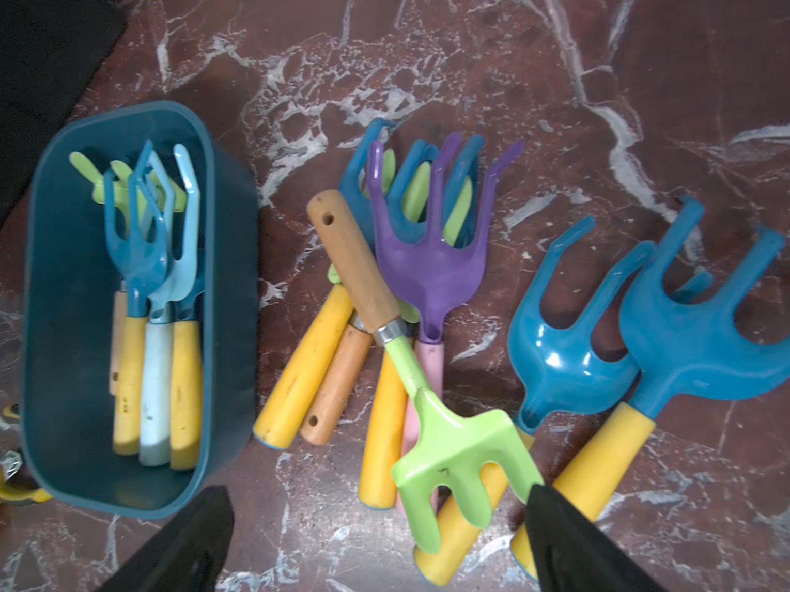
I need the width of the dark teal storage box at (x=73, y=278).
(1) 0.328 m (2) 0.167 m
2
